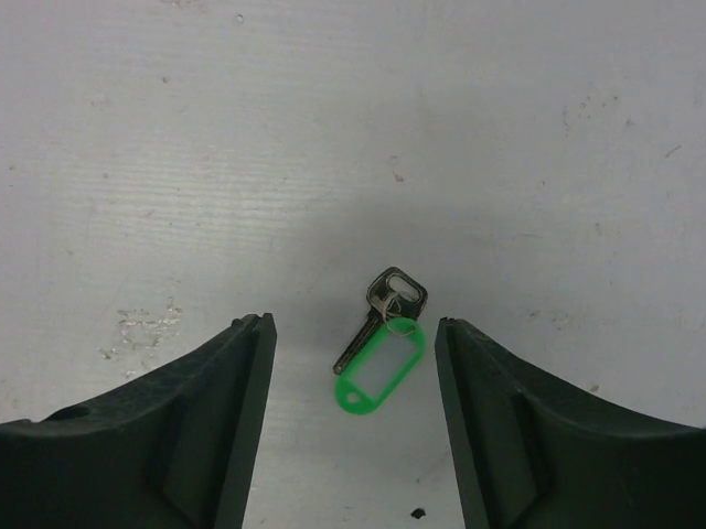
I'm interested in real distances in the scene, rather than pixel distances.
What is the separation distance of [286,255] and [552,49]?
0.149 metres

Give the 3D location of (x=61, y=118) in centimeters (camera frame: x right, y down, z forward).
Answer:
(-11.9, -6.0, 19.6)

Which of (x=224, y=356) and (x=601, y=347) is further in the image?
(x=601, y=347)

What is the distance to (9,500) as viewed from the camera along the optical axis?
0.044 metres

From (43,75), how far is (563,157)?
0.730 ft

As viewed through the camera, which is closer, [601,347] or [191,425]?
[191,425]

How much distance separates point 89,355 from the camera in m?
0.203

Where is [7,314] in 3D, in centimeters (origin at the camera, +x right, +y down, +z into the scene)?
(-14.3, 2.1, 20.0)

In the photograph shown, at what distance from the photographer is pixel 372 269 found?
21.0cm

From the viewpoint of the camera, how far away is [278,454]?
8.36 inches

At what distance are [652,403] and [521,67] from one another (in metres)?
0.169

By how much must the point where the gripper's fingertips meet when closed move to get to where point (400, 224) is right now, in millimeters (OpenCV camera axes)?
(21, -36, 60)

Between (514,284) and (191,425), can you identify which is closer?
(191,425)

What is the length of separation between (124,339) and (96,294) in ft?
0.072

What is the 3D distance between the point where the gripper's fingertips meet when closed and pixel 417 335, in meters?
0.070

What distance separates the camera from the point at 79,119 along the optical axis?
0.197 meters

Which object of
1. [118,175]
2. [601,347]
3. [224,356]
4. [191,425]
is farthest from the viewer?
[601,347]

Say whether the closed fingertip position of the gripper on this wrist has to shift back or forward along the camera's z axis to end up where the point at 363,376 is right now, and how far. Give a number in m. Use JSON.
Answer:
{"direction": "forward", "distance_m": 0.063}

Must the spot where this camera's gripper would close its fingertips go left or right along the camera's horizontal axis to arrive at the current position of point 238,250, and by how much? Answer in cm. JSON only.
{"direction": "left", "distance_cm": 4.9}

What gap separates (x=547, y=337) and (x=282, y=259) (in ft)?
0.411

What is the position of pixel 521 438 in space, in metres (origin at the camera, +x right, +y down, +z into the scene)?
(0.026, 0.026, 0.072)

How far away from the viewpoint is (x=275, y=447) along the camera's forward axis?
0.212m

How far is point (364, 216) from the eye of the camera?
0.682 feet

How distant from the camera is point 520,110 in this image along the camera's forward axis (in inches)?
8.26

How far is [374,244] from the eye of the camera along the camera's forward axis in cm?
20.9

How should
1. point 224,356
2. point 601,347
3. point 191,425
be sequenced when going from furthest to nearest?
point 601,347 > point 224,356 > point 191,425

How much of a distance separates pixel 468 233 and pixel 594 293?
0.218 ft
